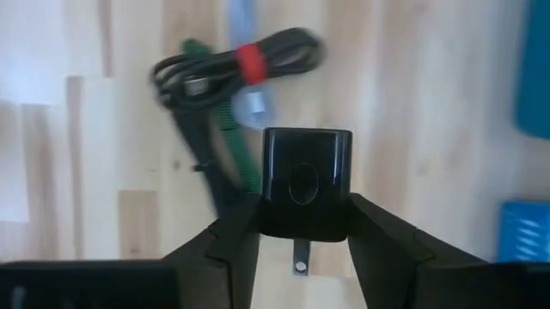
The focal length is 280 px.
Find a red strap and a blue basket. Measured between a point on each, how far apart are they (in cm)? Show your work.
Red strap: at (249, 52), depth ≈ 19.4 cm
Blue basket: at (524, 245), depth ≈ 22.1 cm
Offset in the image plane ≈ 26.0 cm
Depth offset = 22.1 − 19.4 = 2.7 cm
Distance = √(offset in the image plane² + depth offset²) = √(26.0² + 2.7²) = 26.1 cm
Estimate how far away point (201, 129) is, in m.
0.224
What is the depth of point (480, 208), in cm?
24.1
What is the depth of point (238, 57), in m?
0.195
